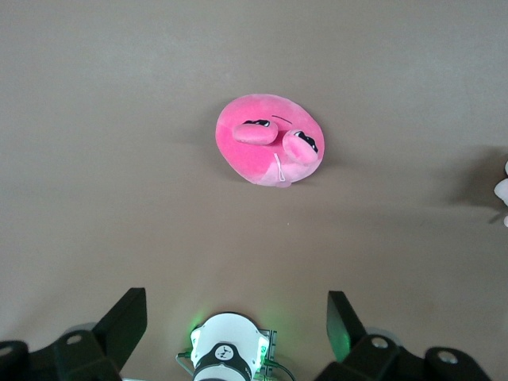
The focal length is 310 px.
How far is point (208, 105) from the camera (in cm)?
57.4
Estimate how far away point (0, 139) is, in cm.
62.3
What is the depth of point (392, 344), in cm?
10.4
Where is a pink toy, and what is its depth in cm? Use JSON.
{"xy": [271, 140], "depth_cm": 41.4}
